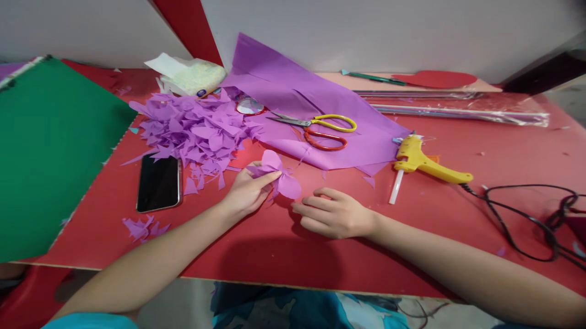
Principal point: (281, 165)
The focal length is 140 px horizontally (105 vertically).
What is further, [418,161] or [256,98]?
[256,98]

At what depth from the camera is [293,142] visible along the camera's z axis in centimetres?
29.0

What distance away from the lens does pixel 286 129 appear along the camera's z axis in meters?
0.328

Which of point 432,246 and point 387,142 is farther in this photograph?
point 387,142

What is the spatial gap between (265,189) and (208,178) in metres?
0.121

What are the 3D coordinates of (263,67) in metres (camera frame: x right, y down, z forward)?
(-0.047, -0.334, 0.373)

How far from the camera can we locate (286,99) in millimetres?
328

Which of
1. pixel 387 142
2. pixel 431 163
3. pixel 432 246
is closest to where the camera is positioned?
pixel 432 246

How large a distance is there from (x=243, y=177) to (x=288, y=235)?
0.140 meters

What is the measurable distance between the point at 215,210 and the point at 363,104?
395 mm

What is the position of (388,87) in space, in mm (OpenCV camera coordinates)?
(239, -228, 324)

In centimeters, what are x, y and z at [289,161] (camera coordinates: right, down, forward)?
(1.6, -0.9, 29.1)

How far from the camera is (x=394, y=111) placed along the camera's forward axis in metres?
0.326

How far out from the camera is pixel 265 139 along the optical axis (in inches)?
11.43

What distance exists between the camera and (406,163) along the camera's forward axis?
0.259 meters

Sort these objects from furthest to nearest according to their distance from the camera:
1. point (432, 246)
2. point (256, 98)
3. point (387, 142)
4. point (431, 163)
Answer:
1. point (256, 98)
2. point (387, 142)
3. point (431, 163)
4. point (432, 246)

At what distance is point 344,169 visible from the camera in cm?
27.6

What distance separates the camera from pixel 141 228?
237 millimetres

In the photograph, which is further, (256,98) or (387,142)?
(256,98)

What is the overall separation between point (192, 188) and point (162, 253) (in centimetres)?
12.7

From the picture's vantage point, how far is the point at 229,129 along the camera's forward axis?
0.287 metres

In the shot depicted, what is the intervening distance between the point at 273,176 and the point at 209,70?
1.345 feet

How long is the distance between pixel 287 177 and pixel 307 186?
2.54 inches
